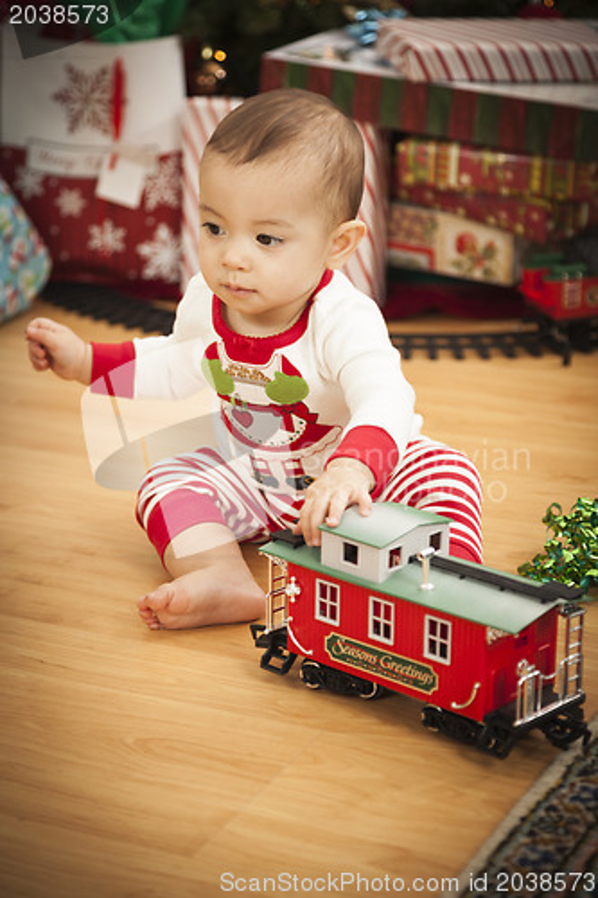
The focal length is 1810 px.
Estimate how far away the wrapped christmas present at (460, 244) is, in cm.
242.6
